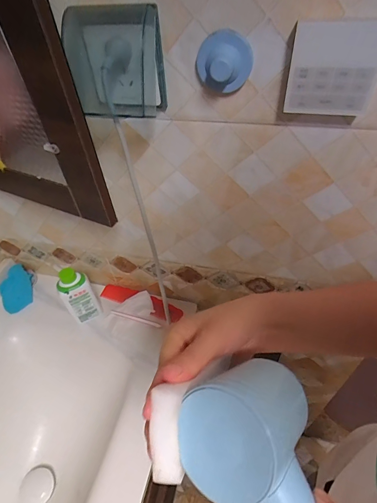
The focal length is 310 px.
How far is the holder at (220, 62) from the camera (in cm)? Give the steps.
Endpoints: (224, 28), (224, 95)
Physical size ≈ 7.3 cm
Size in the image = 95 - 28 = 67 px
Depth = focal length · physical size / size in the image = 310 · 7.3 / 67 = 33.8 cm
